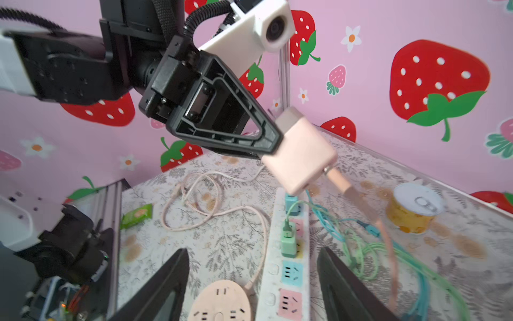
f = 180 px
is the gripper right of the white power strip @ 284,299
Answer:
no
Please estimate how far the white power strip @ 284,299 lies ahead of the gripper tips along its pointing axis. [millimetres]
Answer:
95 mm
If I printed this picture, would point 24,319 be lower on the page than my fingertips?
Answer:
yes
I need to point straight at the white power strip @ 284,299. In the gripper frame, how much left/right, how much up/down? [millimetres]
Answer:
50 mm right and 225 mm down
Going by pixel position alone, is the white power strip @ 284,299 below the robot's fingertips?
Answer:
yes
